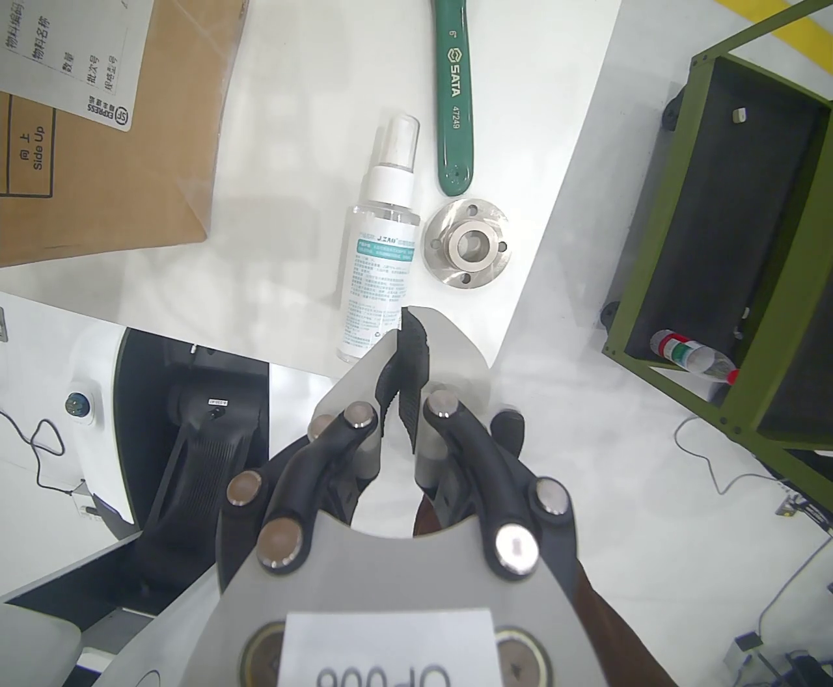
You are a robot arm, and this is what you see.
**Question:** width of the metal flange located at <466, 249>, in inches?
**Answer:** Approximately 2.2 in.

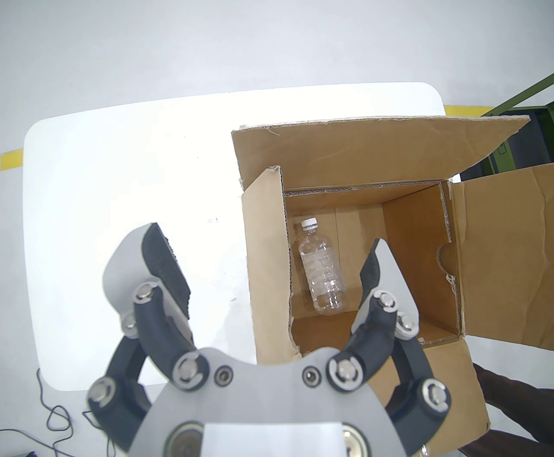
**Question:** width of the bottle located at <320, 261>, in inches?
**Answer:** Approximately 2.6 in.

